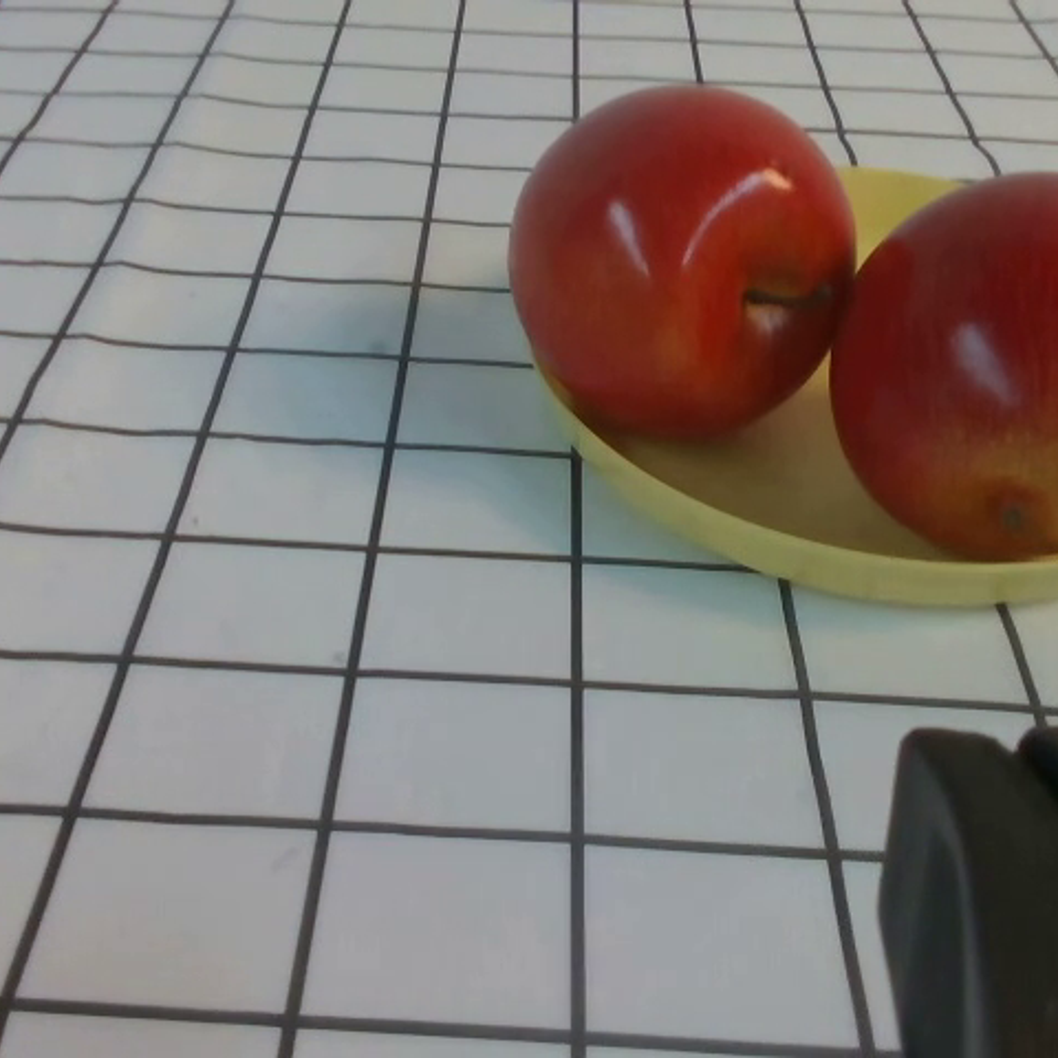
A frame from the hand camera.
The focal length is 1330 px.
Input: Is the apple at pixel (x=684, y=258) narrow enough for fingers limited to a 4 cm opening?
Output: No.
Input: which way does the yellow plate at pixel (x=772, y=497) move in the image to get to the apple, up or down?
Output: Up.
